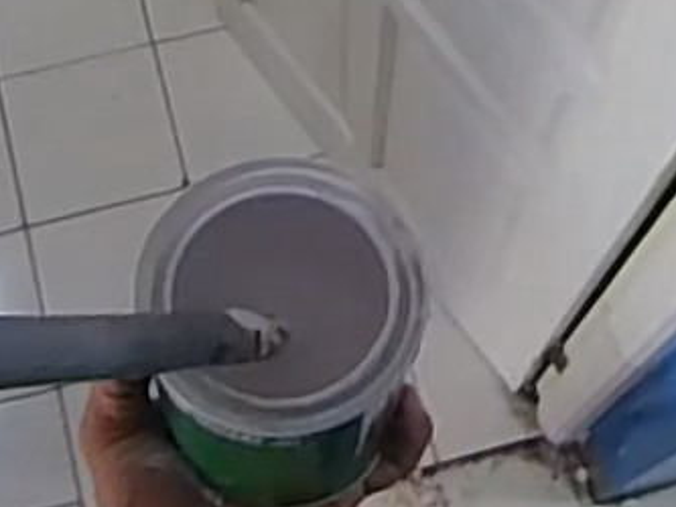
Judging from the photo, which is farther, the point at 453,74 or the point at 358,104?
the point at 358,104

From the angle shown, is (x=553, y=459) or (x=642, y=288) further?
(x=553, y=459)

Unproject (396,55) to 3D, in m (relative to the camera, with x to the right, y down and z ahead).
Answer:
(0.085, -0.286, 1.915)

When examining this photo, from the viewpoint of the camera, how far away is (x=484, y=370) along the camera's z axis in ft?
8.606

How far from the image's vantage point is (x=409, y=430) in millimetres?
562

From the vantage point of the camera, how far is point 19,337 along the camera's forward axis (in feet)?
1.134

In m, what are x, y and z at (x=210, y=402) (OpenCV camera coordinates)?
(-0.043, 0.050, 0.447)

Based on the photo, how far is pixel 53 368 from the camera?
35.8 centimetres

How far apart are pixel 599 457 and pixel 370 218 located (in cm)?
206.9

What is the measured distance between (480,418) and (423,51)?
1029 mm

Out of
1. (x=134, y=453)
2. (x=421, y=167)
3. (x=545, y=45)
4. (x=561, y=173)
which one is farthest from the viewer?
(x=421, y=167)

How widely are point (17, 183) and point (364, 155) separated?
2.936 ft

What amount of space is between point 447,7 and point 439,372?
108.3 centimetres

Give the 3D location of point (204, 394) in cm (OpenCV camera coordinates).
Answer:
(-4.5, 4.7, 44.6)

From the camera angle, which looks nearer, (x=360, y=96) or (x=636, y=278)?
(x=636, y=278)

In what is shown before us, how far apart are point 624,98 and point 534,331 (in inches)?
34.56

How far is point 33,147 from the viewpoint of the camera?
287.5cm

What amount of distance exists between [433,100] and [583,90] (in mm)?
530

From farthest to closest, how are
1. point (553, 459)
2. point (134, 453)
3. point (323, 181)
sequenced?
point (553, 459), point (134, 453), point (323, 181)

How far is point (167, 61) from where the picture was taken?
2.877 m

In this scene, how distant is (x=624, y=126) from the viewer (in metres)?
1.356

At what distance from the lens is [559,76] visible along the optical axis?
146.1 centimetres

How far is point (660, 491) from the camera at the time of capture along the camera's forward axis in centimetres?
256.1
